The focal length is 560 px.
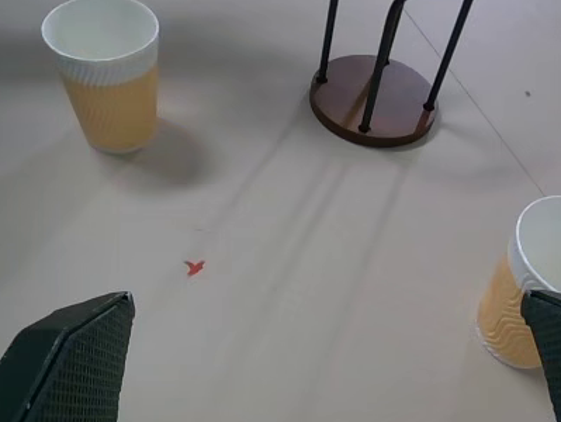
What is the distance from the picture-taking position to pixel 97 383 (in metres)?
0.081

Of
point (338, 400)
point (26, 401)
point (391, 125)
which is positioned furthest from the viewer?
point (391, 125)

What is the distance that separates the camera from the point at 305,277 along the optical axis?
354mm

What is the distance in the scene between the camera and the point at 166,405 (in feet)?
0.956

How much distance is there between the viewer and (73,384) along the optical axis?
2.84 inches

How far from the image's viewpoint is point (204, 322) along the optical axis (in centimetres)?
32.6

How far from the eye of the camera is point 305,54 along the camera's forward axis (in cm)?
50.8

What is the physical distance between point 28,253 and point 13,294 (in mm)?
30

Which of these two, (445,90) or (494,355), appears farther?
(445,90)

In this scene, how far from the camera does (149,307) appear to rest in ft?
1.078

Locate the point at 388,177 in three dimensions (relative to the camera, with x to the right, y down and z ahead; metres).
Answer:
(0.081, -0.024, 0.420)

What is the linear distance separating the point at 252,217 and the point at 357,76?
17.7cm

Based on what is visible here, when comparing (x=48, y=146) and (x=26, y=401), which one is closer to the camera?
(x=26, y=401)

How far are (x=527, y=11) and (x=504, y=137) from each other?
21.3 centimetres

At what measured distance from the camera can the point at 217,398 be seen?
29.7 cm

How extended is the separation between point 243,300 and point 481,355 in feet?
0.488

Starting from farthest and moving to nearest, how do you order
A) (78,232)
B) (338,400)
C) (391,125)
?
(391,125)
(78,232)
(338,400)

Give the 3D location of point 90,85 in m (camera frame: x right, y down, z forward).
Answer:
(-0.124, -0.082, 0.366)

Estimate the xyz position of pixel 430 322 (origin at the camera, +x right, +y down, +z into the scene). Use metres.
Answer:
(0.094, 0.070, 0.343)

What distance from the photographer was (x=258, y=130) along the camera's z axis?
0.438 metres

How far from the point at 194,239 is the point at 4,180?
0.468 ft

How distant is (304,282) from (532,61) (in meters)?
0.348
